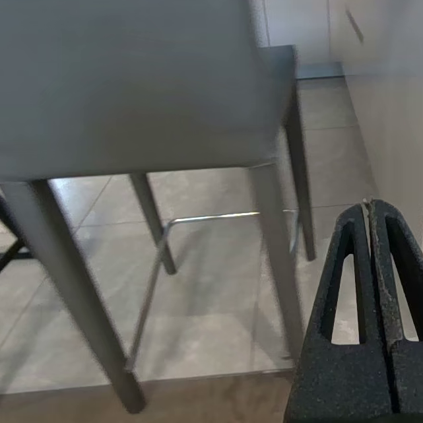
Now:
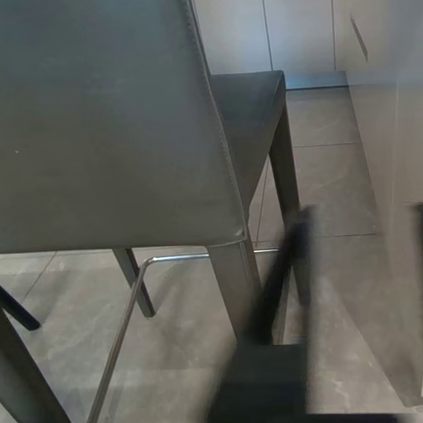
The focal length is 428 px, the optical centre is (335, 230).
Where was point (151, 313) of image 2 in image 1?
[173, 272]
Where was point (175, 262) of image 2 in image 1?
[194, 227]
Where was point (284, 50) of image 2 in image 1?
[283, 42]
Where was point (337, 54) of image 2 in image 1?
[332, 45]
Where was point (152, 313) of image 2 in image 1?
[174, 272]
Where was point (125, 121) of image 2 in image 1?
[193, 62]
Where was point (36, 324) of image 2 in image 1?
hidden
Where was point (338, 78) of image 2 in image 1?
[333, 68]
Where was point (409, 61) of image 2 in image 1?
[400, 34]
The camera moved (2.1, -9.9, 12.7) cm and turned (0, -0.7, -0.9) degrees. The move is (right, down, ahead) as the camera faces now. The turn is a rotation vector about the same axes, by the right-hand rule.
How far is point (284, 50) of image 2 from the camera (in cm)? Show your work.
Same point in image 1: (283, 42)
Lens distortion: small
Without the rotation = (283, 42) rotated by (0, 0.7, 0.9) degrees = (291, 42)
Disparity in y = 42 - 50 = -8 px, too small to triangulate
Depth ~ 207.3 cm
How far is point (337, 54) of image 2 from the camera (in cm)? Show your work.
Same point in image 1: (332, 45)
Lens distortion: small
Without the rotation = (332, 45) rotated by (0, 0.7, 0.9) degrees = (340, 45)
Disparity in y = 45 - 54 = -9 px, too small to triangulate
Depth ~ 209.0 cm
